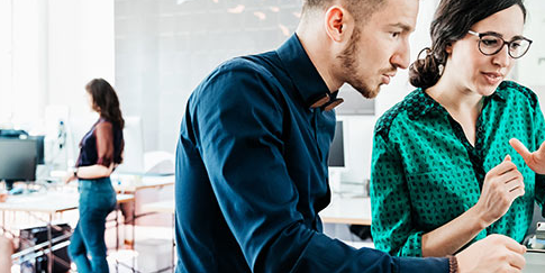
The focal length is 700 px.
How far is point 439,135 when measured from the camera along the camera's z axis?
1561 mm

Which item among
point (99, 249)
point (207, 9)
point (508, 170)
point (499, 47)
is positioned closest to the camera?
point (508, 170)

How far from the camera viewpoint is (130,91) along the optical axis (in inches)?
313

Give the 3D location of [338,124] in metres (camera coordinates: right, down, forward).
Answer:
(0.49, -0.09, 5.10)

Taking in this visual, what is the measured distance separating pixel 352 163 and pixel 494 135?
138 inches

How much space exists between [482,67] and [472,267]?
66 cm

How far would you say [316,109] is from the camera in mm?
1212

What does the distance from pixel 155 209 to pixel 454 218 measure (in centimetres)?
348

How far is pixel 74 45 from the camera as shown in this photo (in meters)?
8.44

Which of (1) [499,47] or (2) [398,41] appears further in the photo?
(1) [499,47]

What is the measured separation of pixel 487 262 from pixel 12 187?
5712 mm

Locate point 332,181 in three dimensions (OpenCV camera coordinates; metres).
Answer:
(0.44, 0.33, 5.16)

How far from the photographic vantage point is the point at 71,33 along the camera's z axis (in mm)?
8410

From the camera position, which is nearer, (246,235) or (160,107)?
(246,235)

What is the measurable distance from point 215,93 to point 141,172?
197 inches

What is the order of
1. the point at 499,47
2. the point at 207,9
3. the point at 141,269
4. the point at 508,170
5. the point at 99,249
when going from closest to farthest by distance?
the point at 508,170 → the point at 499,47 → the point at 99,249 → the point at 141,269 → the point at 207,9

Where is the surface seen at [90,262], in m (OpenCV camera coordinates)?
(-1.17, 0.81, 4.61)

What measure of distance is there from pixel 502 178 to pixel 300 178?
0.41m

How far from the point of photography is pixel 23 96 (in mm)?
8250

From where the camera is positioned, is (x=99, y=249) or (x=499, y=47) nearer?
(x=499, y=47)

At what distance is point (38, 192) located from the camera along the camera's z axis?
5840mm

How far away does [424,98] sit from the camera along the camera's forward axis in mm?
1615

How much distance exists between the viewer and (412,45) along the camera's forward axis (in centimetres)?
619
